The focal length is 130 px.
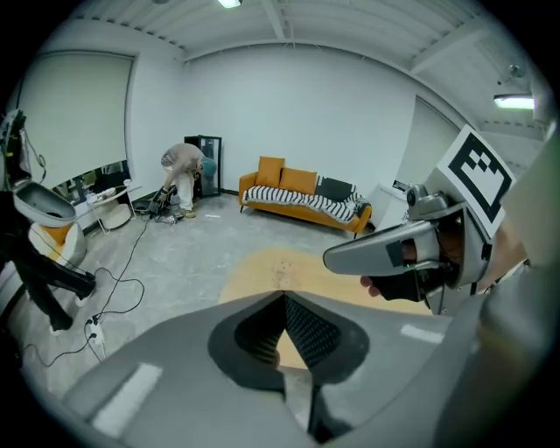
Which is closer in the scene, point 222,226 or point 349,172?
point 222,226

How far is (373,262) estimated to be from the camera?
0.089m

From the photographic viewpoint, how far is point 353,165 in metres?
1.772

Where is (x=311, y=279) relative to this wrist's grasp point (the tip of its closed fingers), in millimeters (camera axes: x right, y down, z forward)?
(113, 181, 438)

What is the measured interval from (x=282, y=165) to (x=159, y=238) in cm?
186.2

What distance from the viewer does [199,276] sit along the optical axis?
901 millimetres

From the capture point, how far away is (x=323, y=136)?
167.0 centimetres

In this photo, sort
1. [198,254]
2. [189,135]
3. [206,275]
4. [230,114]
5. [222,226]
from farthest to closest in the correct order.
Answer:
[189,135] → [230,114] → [222,226] → [198,254] → [206,275]

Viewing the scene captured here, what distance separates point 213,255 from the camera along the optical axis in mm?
1122

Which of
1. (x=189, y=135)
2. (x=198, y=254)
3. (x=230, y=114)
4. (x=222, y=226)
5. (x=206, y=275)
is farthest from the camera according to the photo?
(x=189, y=135)

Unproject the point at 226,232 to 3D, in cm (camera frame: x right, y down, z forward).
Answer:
(-65.2, 7.3, 144.1)

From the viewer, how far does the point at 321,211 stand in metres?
1.538

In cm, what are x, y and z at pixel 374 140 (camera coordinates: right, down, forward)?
(133.7, -126.3, 152.0)

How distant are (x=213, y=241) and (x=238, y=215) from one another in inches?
24.15

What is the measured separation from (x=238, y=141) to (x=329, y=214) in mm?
1856

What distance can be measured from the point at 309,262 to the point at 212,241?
1074 millimetres

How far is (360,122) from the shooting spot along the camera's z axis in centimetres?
145.2

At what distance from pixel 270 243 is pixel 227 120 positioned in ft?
6.942

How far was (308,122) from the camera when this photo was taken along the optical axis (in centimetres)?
160.4

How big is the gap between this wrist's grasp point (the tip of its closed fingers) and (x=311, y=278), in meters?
0.491

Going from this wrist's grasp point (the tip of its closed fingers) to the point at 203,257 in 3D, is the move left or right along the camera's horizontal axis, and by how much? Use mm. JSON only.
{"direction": "left", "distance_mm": 727}

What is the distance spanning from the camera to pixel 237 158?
2067 millimetres

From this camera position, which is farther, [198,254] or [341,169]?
[341,169]

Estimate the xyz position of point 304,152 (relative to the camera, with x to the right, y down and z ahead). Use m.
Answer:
(0.327, -1.107, 1.831)

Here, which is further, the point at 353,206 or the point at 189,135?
the point at 189,135

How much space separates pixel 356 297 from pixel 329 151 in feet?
6.348

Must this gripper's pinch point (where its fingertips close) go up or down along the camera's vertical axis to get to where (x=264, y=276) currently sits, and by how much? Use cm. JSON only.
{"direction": "down", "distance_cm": 15.5}
